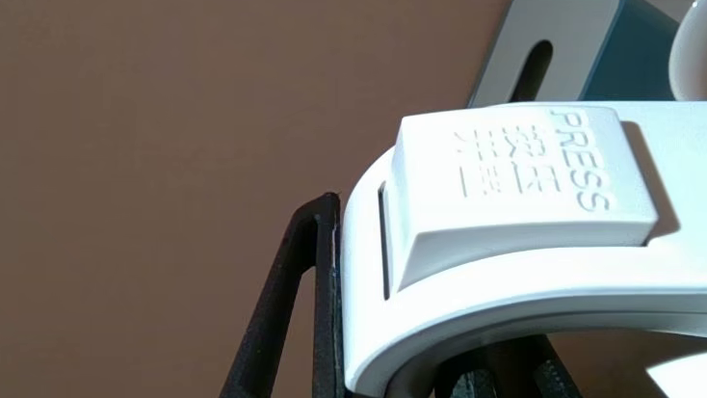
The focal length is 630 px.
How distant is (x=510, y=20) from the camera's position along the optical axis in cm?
48.5

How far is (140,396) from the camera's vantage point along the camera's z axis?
489 mm

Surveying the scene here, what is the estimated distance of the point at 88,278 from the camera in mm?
449

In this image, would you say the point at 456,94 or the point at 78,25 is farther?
the point at 456,94

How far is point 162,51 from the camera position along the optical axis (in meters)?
0.426

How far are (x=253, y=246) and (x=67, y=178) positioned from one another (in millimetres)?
142

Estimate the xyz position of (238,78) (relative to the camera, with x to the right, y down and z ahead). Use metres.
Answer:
(-0.082, -0.084, 0.447)

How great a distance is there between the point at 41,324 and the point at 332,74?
0.282 m

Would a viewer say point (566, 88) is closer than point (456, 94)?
Yes

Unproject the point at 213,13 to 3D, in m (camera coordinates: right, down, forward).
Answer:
(-0.095, -0.125, 0.431)

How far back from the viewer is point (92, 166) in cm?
42.9

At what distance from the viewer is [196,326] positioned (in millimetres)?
488

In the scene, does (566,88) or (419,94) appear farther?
(419,94)

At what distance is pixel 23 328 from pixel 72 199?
4.15 inches

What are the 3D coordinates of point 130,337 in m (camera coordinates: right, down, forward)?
(-0.173, 0.108, 0.473)

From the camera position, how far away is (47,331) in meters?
0.450

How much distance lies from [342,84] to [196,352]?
240 millimetres

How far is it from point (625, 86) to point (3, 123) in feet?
1.304

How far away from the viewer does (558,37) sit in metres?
0.430

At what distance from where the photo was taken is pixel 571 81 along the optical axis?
40.8 centimetres

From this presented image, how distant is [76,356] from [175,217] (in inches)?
5.23
